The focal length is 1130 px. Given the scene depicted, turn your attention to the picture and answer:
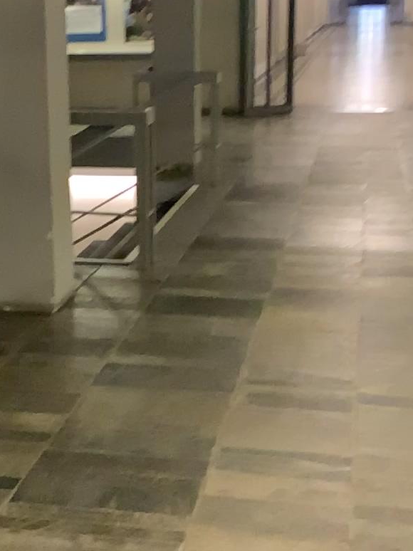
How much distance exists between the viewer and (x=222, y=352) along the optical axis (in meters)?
4.77

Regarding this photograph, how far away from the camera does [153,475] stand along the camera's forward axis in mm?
3688

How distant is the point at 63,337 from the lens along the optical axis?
193 inches

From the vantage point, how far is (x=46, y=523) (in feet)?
11.0

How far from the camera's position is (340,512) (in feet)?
11.3

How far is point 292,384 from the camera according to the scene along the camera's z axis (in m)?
4.46
